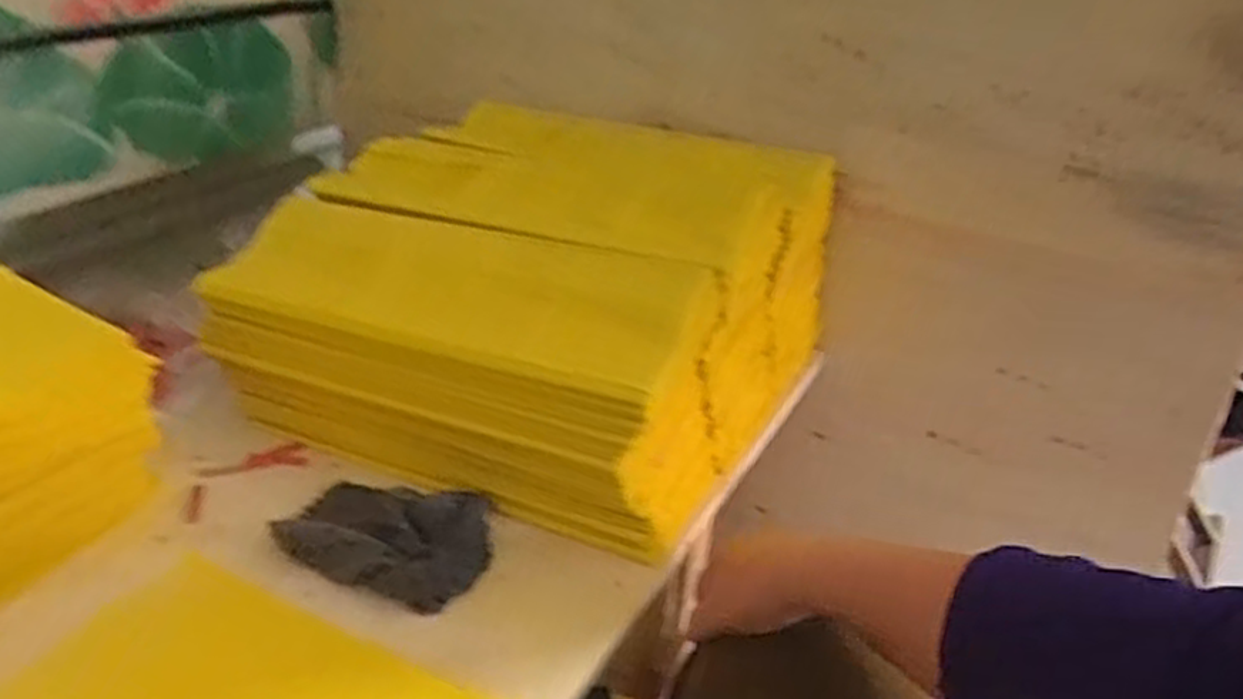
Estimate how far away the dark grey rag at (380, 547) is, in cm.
66.9
